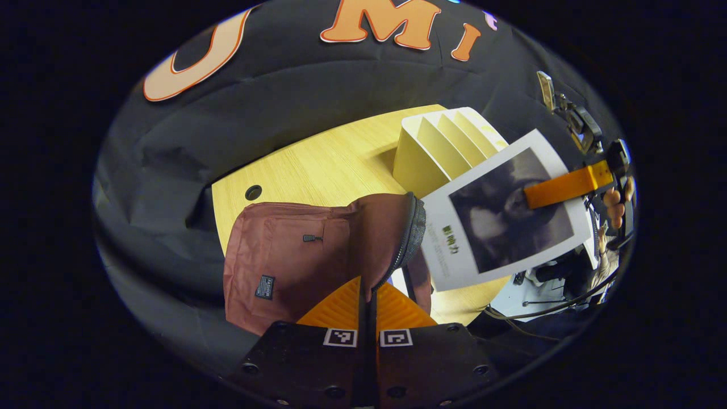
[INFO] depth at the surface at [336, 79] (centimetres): 17.6
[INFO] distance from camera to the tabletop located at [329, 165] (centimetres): 25.4
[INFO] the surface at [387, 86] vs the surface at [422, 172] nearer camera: surface at [422, 172]
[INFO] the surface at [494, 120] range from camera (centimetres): 34.7
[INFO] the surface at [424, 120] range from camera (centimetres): 17.0
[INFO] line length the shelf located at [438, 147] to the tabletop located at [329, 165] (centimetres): 15.1
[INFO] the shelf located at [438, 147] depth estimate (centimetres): 17.9
